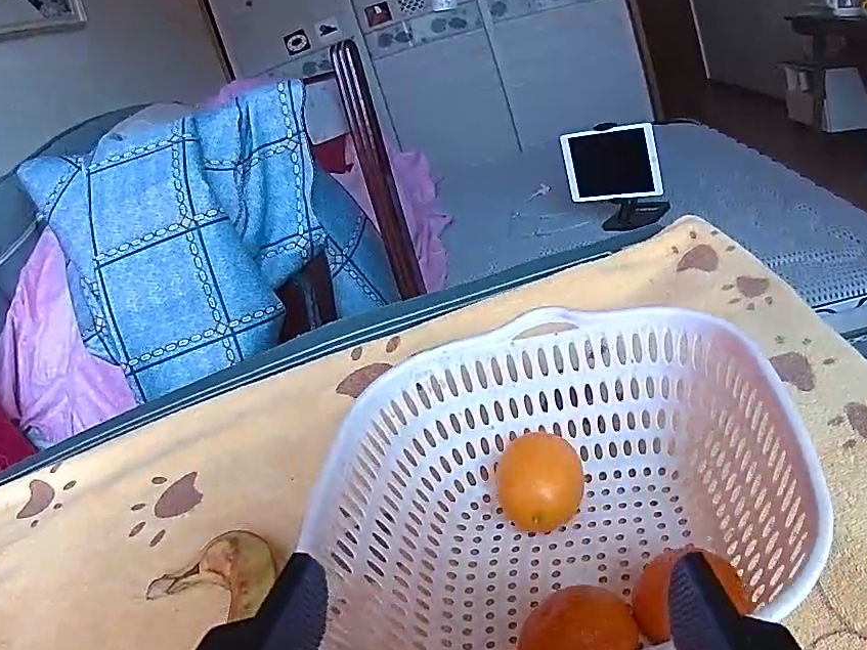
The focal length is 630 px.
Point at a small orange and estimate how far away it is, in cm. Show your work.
Pixel: (580, 622)
Endpoints: (519, 632), (631, 614)
Apparent size = √((631 - 519)² + (632 - 614)²) = 113 px
True size ≈ 3.7 cm
Depth = focal length · true size / apparent size = 630 · 3.7 / 113 = 20.6 cm
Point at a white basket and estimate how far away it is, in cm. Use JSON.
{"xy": [683, 424], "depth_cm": 27.1}
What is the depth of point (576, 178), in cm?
142.3
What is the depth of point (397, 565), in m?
0.246
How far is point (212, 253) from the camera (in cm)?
64.7
